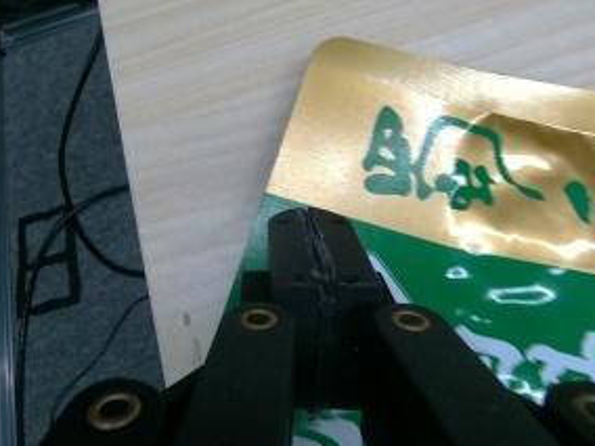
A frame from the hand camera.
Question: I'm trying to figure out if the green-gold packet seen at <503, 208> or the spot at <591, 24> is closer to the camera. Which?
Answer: the green-gold packet seen at <503, 208>

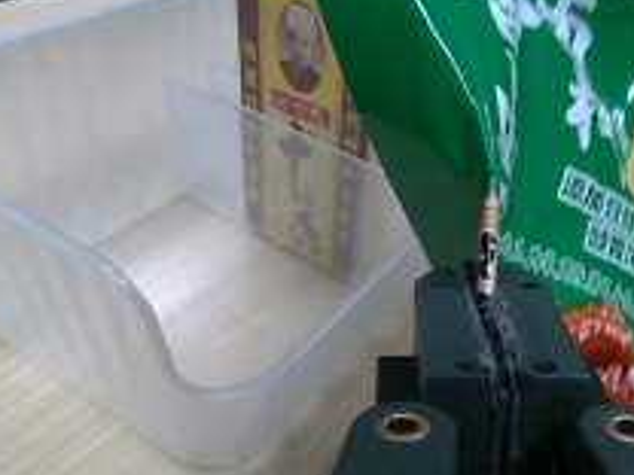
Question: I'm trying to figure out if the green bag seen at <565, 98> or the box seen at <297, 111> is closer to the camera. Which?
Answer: the green bag

